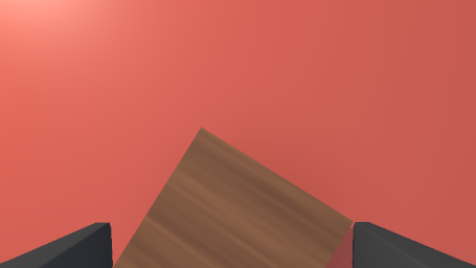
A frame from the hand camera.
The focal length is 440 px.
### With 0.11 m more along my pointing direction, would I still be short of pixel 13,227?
no

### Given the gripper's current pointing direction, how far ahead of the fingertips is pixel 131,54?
0.094 m

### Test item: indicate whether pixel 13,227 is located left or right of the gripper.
left

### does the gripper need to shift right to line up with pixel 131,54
no

